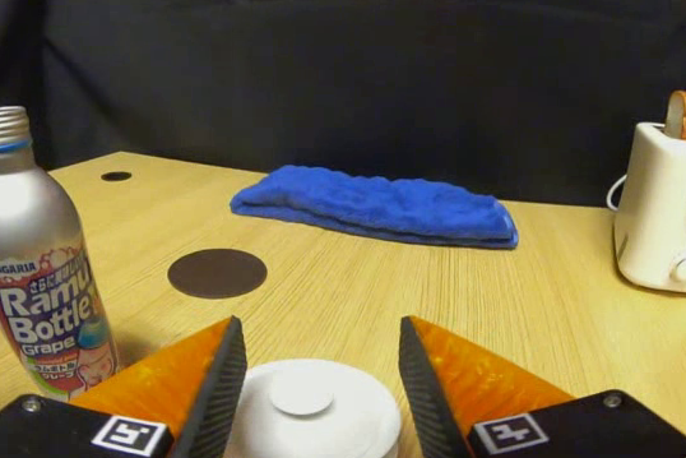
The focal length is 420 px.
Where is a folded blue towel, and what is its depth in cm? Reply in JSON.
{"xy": [378, 207], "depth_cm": 43.9}
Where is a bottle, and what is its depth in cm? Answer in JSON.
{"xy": [33, 260], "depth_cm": 13.5}
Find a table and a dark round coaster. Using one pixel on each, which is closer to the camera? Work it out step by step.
Table: at (545, 315), depth ≈ 27.1 cm
Dark round coaster: at (218, 272), depth ≈ 35.2 cm
Depths: 27.1 < 35.2
Answer: table
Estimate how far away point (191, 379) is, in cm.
10.5
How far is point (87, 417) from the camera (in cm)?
7.1
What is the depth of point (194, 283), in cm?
33.0
